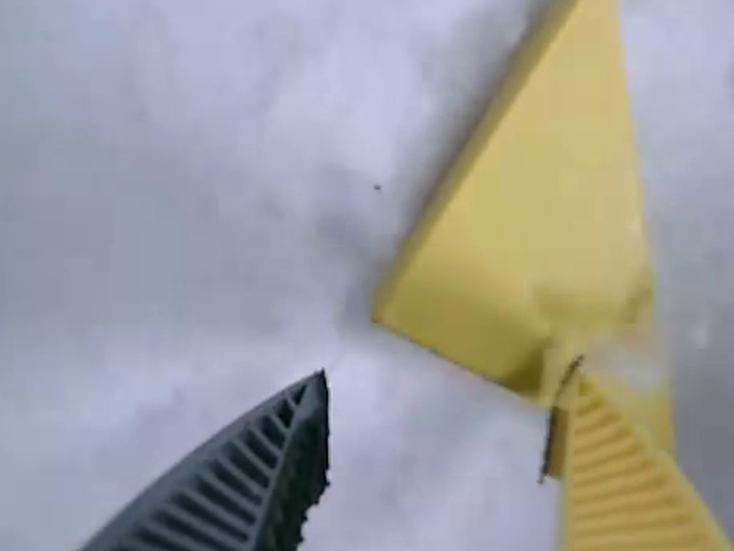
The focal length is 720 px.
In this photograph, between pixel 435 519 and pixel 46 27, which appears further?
pixel 435 519

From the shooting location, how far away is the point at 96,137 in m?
0.122

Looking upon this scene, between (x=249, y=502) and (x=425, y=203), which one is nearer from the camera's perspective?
(x=249, y=502)

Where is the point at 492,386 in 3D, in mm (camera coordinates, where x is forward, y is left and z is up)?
(139, -24, -21)

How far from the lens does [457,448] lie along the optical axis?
0.472 feet

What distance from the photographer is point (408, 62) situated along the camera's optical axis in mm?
119

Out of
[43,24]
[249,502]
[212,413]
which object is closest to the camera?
[249,502]

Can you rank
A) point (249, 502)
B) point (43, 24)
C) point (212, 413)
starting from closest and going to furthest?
point (249, 502), point (43, 24), point (212, 413)

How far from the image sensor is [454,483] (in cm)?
14.7

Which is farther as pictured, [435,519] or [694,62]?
[435,519]

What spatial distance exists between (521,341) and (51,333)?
86mm

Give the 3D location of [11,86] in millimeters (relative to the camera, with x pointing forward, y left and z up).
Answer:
(119, 59, 31)

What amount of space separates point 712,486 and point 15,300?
0.462ft

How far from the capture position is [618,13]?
0.116m

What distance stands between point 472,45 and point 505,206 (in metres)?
0.027

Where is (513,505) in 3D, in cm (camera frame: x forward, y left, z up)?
(14.9, -3.0, -4.7)

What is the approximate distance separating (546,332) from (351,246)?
37mm

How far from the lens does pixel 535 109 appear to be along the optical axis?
112 mm

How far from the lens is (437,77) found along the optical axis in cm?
11.9

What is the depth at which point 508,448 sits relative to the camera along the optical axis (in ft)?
0.473

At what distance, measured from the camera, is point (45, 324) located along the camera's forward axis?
13.4 cm

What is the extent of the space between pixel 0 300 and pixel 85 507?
4.7 cm
